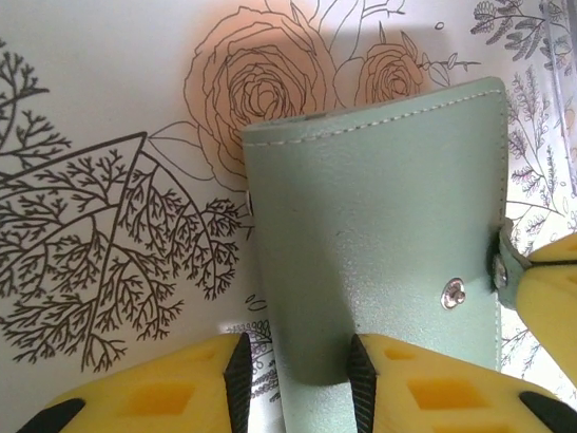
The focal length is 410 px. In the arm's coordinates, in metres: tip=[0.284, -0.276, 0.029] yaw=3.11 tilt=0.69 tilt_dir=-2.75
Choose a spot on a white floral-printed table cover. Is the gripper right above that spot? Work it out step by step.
White floral-printed table cover: pixel (113, 69)
Going straight down, the gripper lands at: (301, 351)
Gap right in the picture ≈ -0.032 m
Gap up in the picture ≈ 0.062 m
Picture right, in the arm's axes = (cos(yaw), sin(yaw)) = (cos(3.11), sin(3.11)) = (-1.000, 0.032)
Picture up, in the arm's axes = (-sin(yaw), cos(yaw)) = (-0.032, -1.000)
Move = gap right · picture right + gap up · picture up = -0.032 · (-1.000, 0.032) + 0.062 · (-0.032, -1.000) = (0.030, -0.063) m
Target = tip + move = (0.284, -0.276) + (0.030, -0.063) = (0.314, -0.339) m
Distance to move = √(0.030² + (-0.063)²) = 0.070 m
Lined up (within 0.02 m)? 0.070 ≥ 0.02, so no
